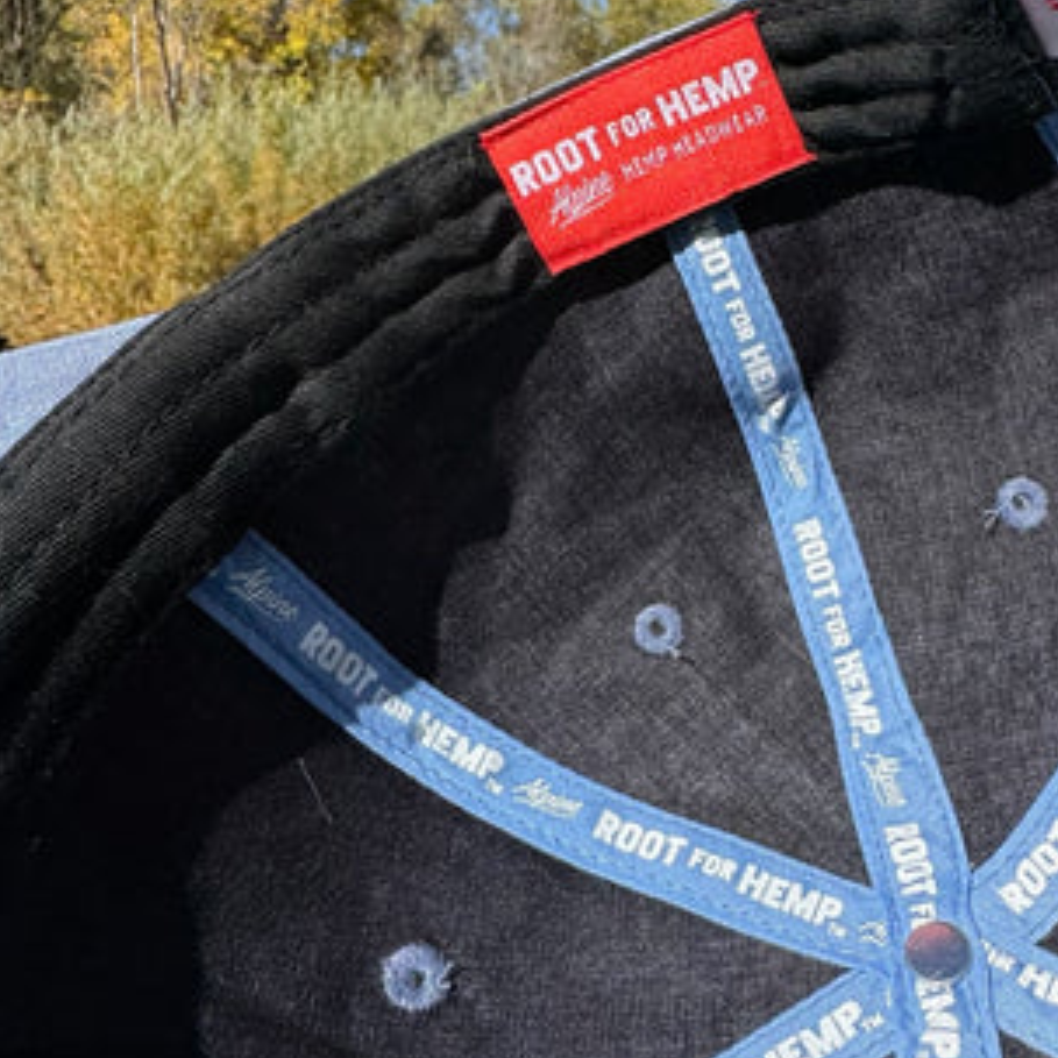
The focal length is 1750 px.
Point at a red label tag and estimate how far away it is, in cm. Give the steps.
Position in the image: (647, 144)
Edges: (515, 204), (776, 85)
Apparent size = √((776 − 515)² + (204 − 85)²) = 287 px
Actual size ≈ 4.4 cm
Depth = focal length × actual size ÷ apparent size = 1750 × 4.4 ÷ 287 = 26.8 cm
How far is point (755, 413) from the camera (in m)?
0.286
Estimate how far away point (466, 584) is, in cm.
27.8
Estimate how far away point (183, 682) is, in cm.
25.4
